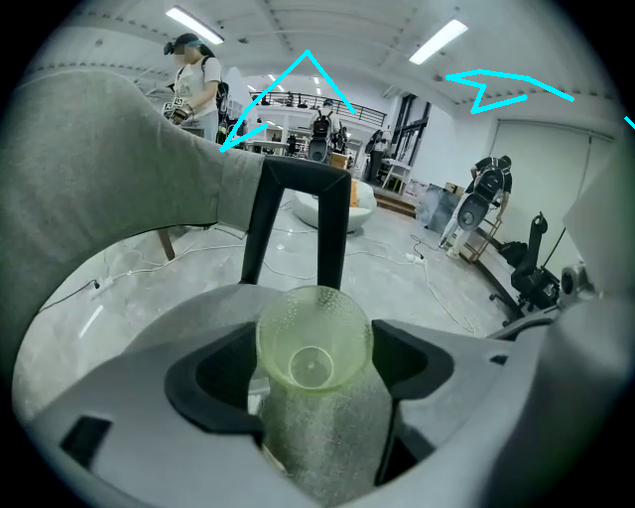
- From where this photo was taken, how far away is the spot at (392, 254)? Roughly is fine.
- 4 feet
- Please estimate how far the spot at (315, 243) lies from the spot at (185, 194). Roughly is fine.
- 4 feet
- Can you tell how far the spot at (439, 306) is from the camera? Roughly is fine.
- 3 feet
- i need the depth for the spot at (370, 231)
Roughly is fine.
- 6 feet
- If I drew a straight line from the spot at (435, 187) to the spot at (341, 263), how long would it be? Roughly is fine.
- 12 feet
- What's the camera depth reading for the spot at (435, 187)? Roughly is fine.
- 8 feet
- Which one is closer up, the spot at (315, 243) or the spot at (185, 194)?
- The spot at (185, 194)
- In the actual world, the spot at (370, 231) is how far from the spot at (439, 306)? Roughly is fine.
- 3 feet
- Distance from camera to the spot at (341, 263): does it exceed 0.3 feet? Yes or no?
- Yes
